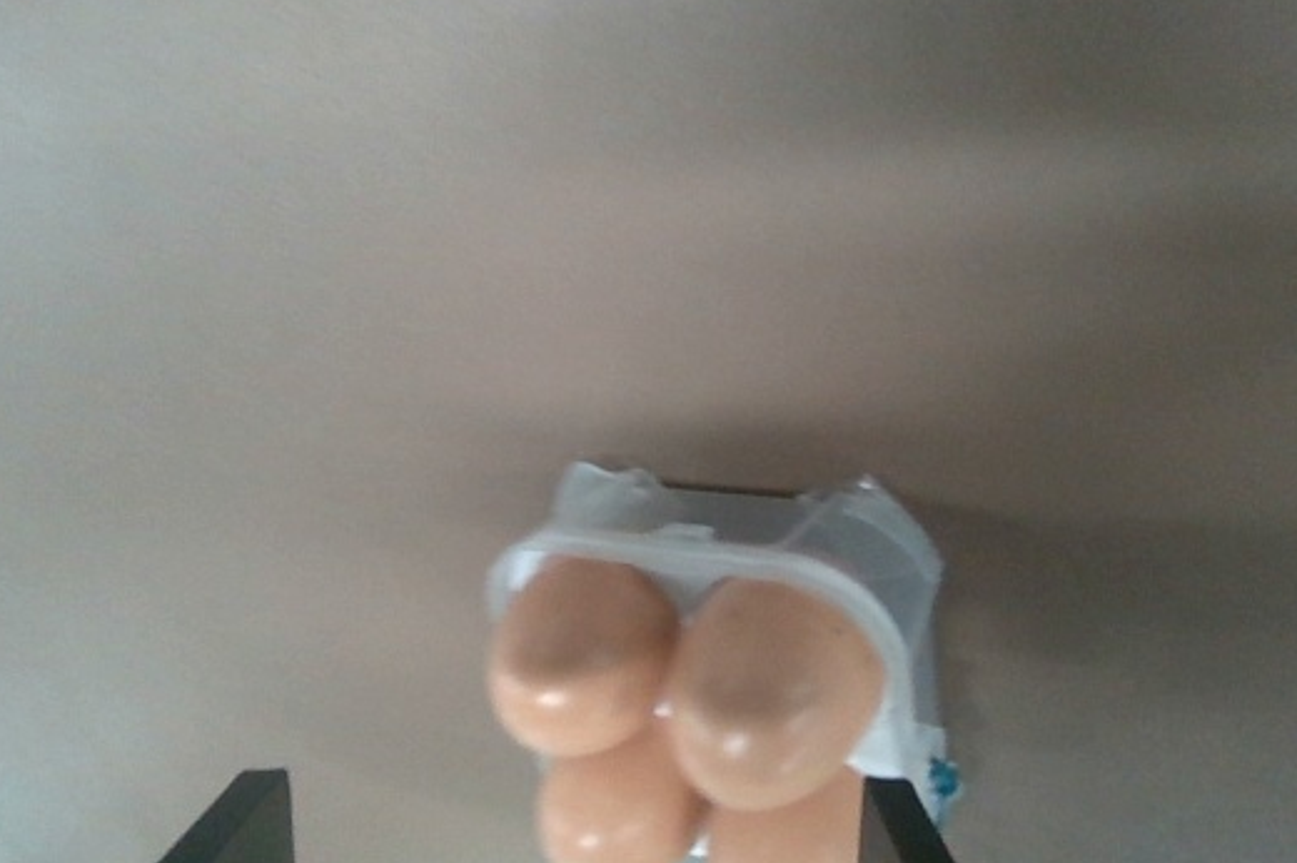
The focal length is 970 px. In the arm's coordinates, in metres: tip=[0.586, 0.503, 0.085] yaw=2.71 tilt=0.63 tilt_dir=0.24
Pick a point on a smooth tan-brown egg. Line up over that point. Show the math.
Smooth tan-brown egg: pixel (774, 687)
Going straight down, the gripper lands at: (684, 671)
Gap right in the image ~ 0.018 m
Gap up in the image ~ 0.004 m
Image right, in the arm's axes = (cos(yaw), sin(yaw)) = (cos(2.71), sin(2.71)) = (-0.908, 0.418)
Image up, in the arm's axes = (-sin(yaw), cos(yaw)) = (-0.418, -0.908)
Move = gap right * image right + gap up * image up = 0.018 * (-0.908, 0.418) + 0.004 * (-0.418, -0.908) = (-0.018, 0.004) m
Goal = tip + move = (0.586, 0.503) + (-0.018, 0.004) = (0.568, 0.507) m
Distance to move = sqrt((-0.018)**2 + 0.004**2) = 0.018 m
Lined up before moving (within 0.02 m)? 0.018 < 0.02, so yes
